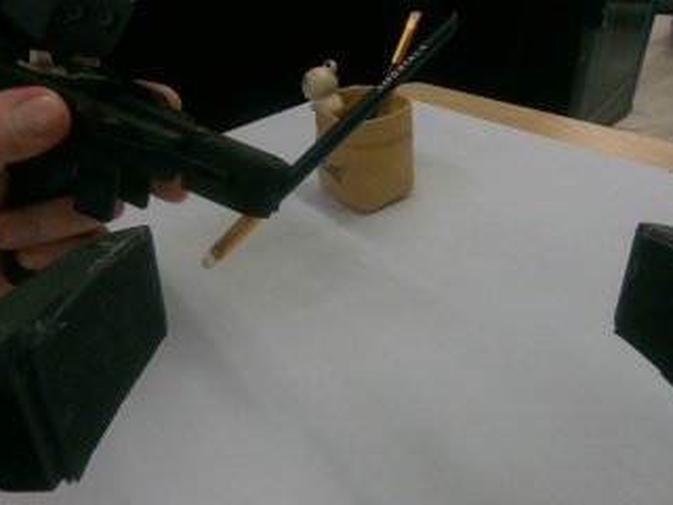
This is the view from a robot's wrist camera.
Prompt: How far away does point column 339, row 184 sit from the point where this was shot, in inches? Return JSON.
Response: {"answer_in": 14.1}

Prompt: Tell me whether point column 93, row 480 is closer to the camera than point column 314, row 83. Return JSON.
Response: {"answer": true}

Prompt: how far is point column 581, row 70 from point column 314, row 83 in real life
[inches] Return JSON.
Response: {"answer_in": 54.8}

